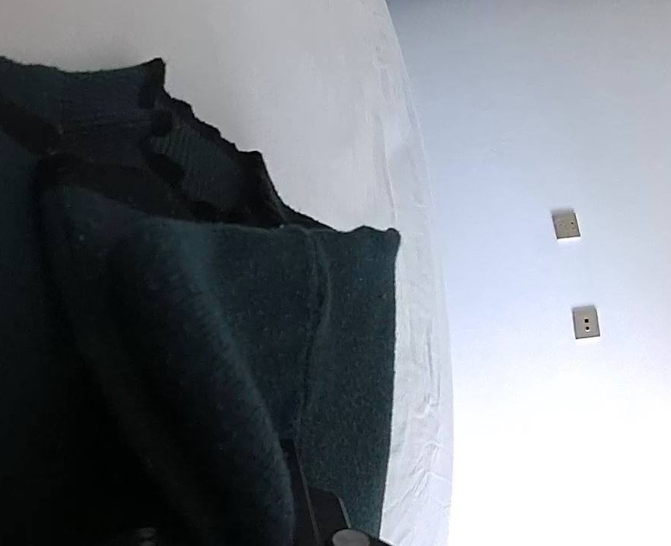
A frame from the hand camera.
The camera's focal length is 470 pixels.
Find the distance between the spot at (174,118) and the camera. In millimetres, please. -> 152
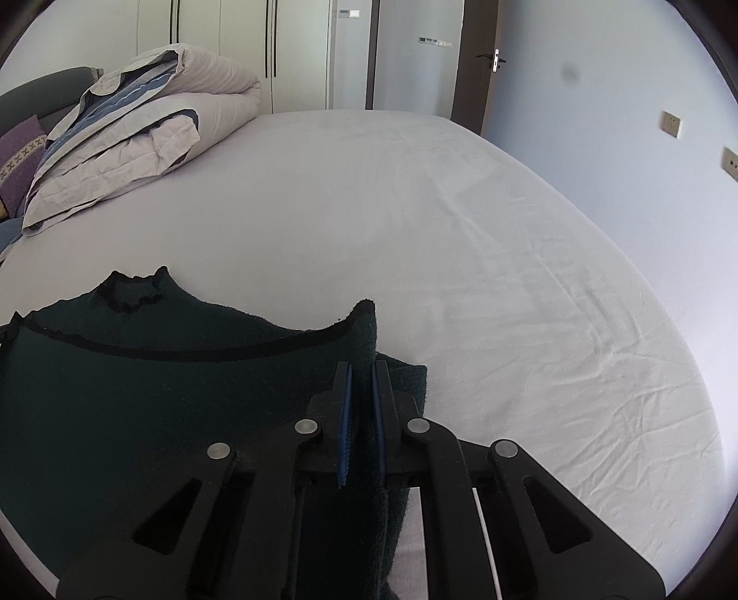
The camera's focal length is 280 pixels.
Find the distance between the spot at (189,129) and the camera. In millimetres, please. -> 429
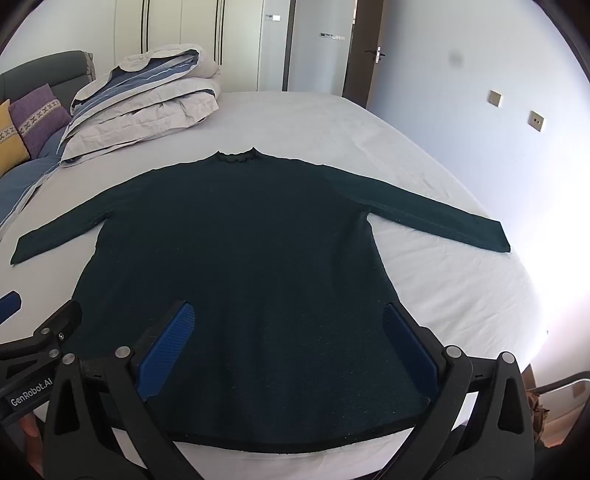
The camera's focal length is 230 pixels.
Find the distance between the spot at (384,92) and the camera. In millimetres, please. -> 1873
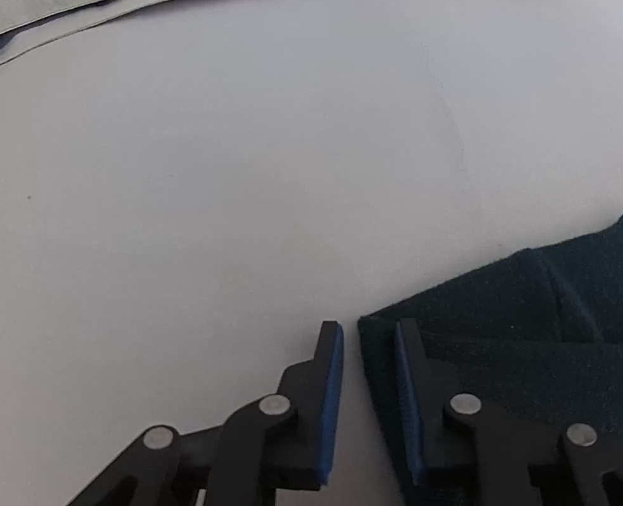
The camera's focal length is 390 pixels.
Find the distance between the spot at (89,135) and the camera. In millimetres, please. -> 202
